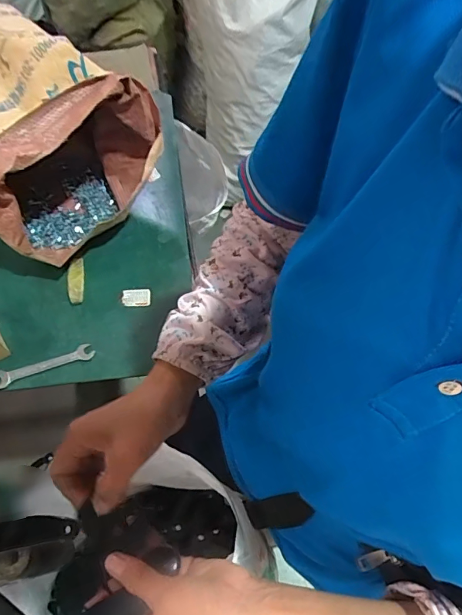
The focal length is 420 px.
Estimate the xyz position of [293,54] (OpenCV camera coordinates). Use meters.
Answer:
(0.176, -0.694, 1.332)

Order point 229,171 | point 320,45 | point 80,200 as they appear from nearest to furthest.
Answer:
point 320,45 → point 80,200 → point 229,171

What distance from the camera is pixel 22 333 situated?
592 mm

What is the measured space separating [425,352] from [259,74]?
4.361 ft

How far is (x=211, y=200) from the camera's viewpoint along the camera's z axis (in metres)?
1.070

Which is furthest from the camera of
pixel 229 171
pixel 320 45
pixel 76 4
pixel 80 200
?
pixel 229 171

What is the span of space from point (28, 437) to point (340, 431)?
46.23 inches

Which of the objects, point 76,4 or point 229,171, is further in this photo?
point 229,171

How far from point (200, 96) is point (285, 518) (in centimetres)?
213.4

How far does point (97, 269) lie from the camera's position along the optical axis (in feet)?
2.178

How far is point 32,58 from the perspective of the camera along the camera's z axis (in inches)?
22.86

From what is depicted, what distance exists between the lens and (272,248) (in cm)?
37.4

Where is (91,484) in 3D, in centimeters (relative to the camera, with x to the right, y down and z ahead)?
(-11.8, 15.1, 33.1)

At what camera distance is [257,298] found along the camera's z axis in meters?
0.376

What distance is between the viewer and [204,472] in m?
0.464

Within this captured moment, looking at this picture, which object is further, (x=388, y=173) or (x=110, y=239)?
(x=110, y=239)

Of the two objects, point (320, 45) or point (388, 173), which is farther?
point (320, 45)

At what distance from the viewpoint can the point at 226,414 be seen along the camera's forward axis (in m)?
0.480

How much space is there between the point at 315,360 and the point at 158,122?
517mm

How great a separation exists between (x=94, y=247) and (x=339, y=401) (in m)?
0.546

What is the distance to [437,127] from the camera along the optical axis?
17.3cm

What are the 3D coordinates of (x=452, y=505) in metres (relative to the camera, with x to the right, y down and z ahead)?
(0.112, 0.101, 0.196)

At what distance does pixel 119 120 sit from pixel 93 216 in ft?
0.489
